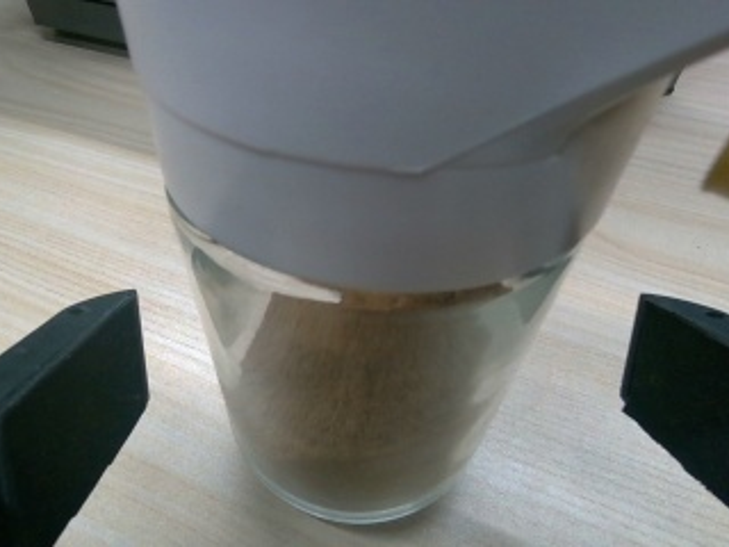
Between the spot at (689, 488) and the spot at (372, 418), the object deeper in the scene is the spot at (689, 488).
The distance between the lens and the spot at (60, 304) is 15.7 centimeters.
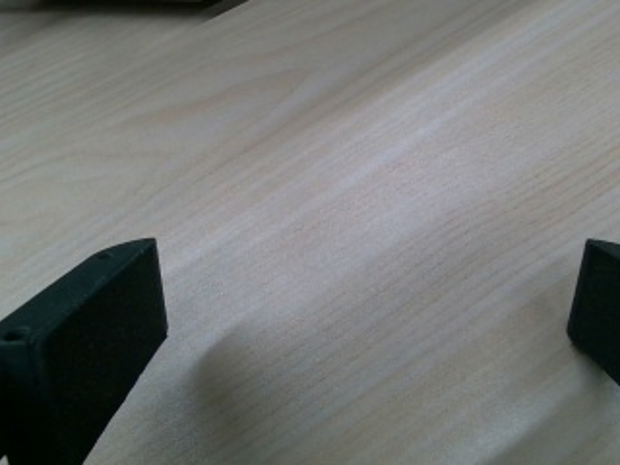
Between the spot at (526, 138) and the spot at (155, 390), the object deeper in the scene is the spot at (526, 138).
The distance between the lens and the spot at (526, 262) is 13.4 centimeters.
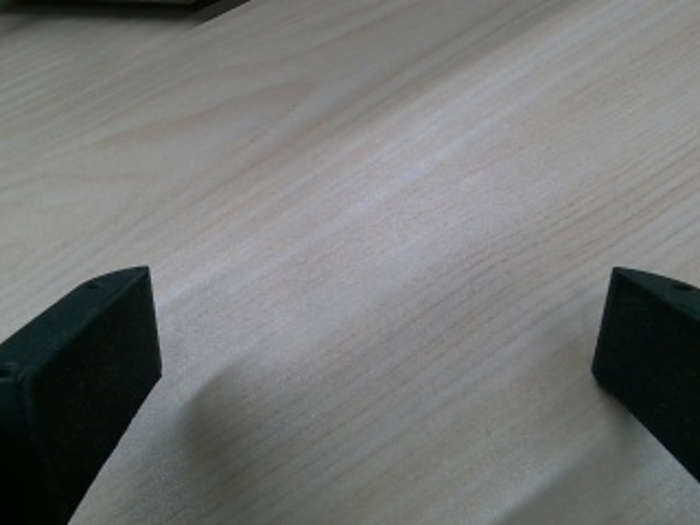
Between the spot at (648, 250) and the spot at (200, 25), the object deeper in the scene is the spot at (200, 25).
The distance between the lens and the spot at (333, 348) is 13.8 centimeters.
